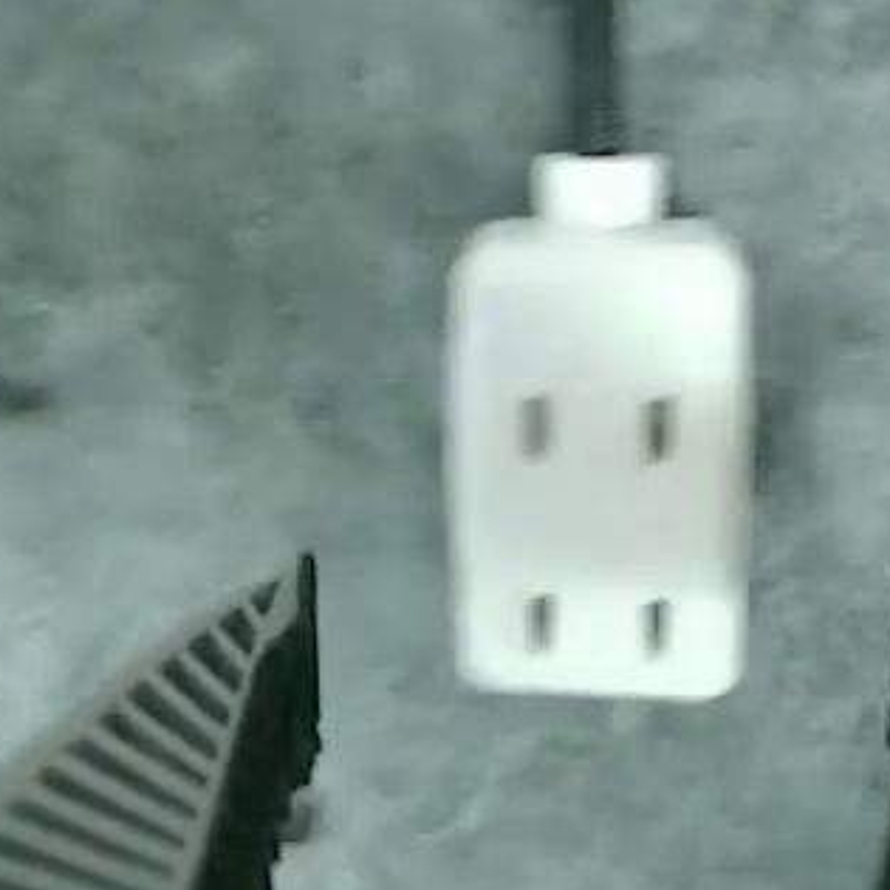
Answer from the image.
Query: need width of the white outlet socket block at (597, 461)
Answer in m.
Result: Best guess: 0.03 metres.
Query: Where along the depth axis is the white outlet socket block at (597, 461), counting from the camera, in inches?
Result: 6 inches, roughly.
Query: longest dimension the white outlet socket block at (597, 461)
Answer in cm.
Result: Best guess, 6 centimetres.
